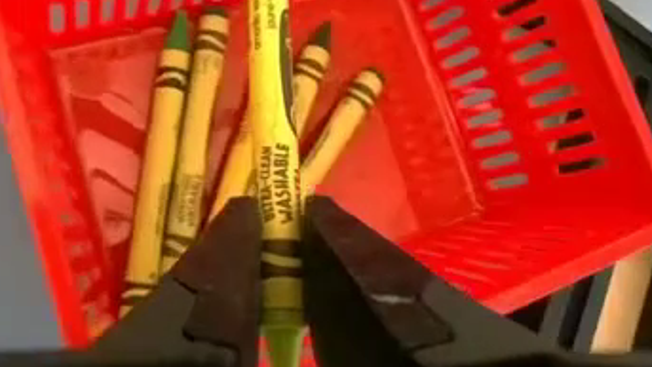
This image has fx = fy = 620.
closest between the yellow crayon at (270, 170) and the red basket at (567, 151): the yellow crayon
measured depth of the spot at pixel (8, 35): 11.5 cm
the red basket at (567, 151) ↔ the yellow crayon at (270, 170) distance: 11.7 cm
direct distance the spot at pixel (360, 50)–the spot at pixel (14, 149): 12.7 cm
deeper object, the spot at pixel (267, 145) vs the spot at pixel (360, 50): the spot at pixel (360, 50)
Euclidean distance the spot at pixel (181, 307) to the spot at pixel (365, 23): 15.9 cm
the spot at pixel (181, 307) depth (from camera): 6.8 cm
the spot at pixel (365, 23) z-depth: 20.9 cm
